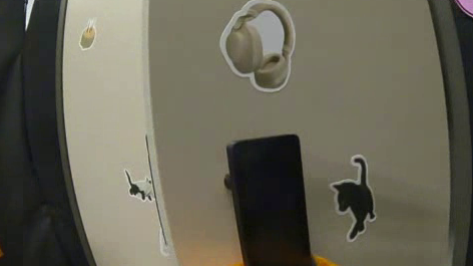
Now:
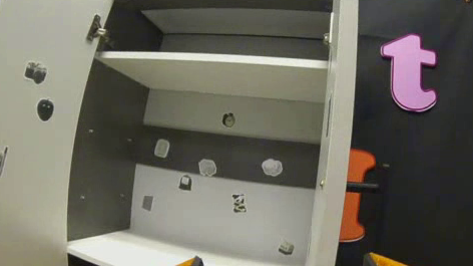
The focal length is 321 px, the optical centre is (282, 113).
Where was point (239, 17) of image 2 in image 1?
out of view
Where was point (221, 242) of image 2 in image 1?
hidden
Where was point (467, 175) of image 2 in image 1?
out of view
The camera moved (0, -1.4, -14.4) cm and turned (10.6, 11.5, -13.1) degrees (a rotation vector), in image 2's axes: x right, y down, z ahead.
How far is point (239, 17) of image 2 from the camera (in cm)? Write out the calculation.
Match in image 1: out of view, so can't triangulate
Depth: about 72.4 cm
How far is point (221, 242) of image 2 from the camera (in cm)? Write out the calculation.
Match in image 1: hidden, so can't triangulate
Depth: about 76.4 cm
